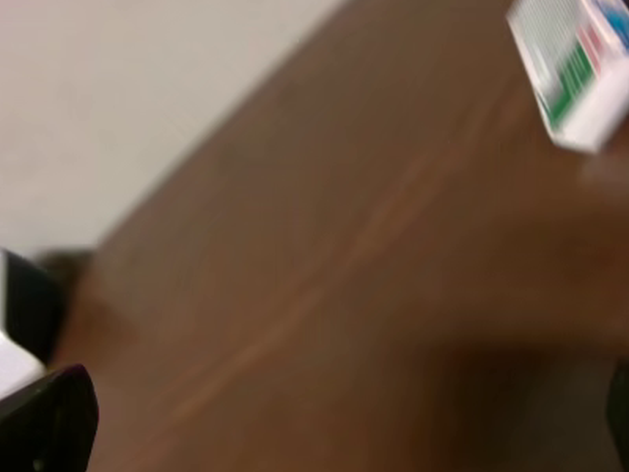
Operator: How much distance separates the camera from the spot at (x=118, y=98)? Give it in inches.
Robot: 21.5 inches.
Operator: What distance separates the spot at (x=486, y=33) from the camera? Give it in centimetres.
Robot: 34.4 centimetres.
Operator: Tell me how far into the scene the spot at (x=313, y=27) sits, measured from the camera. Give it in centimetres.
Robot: 56.3 centimetres.
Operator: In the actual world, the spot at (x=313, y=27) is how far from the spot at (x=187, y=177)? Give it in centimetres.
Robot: 21.6 centimetres.
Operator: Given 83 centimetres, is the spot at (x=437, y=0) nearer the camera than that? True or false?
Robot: True.
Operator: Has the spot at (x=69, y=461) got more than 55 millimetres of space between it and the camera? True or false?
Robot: True.
